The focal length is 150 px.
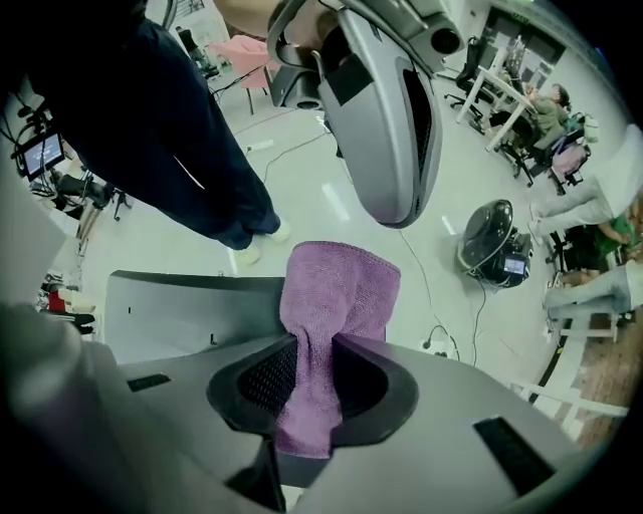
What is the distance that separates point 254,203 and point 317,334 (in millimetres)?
705

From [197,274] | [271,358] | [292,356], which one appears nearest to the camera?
[271,358]

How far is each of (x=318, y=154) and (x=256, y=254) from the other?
0.81m

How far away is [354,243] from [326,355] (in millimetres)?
730

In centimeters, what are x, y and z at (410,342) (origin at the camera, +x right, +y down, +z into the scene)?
(46.4, 43.7, 63.5)

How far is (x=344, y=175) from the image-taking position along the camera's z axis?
35.40 inches

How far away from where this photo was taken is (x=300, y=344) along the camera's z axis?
9.5 centimetres

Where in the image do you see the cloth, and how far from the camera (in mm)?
[336,301], 102 mm

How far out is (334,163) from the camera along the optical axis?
0.93 metres

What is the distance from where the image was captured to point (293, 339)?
0.09 m

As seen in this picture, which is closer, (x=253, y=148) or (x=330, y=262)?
(x=330, y=262)

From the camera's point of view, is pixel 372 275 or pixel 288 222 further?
pixel 288 222

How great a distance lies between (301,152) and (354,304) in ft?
3.92

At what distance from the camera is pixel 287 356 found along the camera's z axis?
84 mm

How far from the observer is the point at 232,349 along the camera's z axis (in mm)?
67

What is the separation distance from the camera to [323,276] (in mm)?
107

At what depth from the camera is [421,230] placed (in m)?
0.77

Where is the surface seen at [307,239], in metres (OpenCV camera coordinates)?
(-0.056, -0.091, 0.807)
